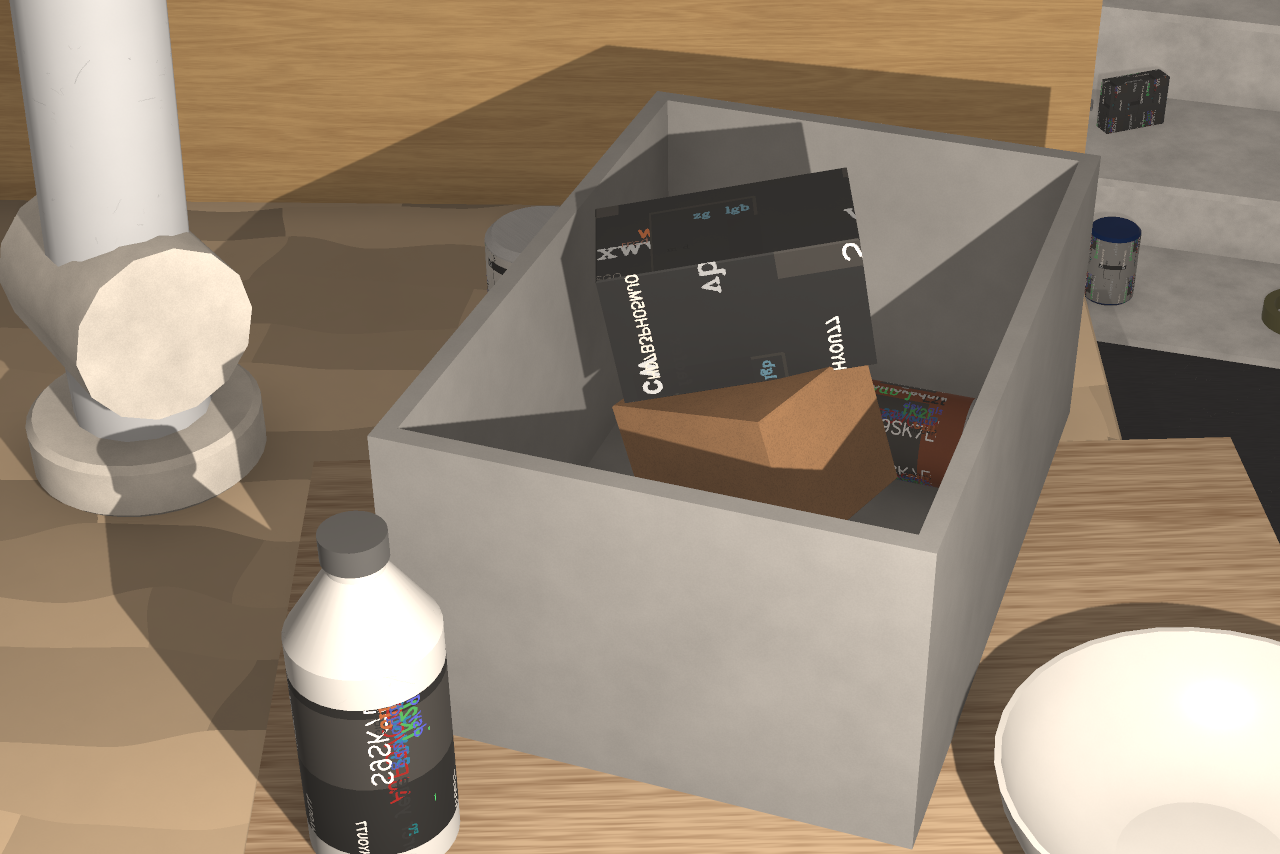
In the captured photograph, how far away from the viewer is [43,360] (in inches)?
51.74

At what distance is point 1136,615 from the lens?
3.583ft

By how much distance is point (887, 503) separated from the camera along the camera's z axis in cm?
117.1

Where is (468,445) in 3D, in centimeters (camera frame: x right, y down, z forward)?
(-7.6, 0.8, 93.0)

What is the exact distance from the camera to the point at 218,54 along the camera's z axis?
1422 mm

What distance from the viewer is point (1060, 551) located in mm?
1138

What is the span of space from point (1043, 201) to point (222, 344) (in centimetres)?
46.2

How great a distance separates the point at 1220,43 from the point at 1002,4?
1712 mm

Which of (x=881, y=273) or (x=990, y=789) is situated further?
(x=881, y=273)

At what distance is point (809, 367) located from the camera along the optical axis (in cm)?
106.6

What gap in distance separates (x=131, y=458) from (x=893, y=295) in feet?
1.471

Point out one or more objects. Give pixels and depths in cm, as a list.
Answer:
- box (733, 285): 103.3 cm

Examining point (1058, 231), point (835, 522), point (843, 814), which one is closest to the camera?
point (835, 522)

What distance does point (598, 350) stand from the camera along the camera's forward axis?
1186mm

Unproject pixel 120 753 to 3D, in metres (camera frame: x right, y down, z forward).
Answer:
(-0.252, 0.158, 1.016)

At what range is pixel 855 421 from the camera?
1.084 meters

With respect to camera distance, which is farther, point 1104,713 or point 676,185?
point 676,185

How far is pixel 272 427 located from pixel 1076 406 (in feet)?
1.577
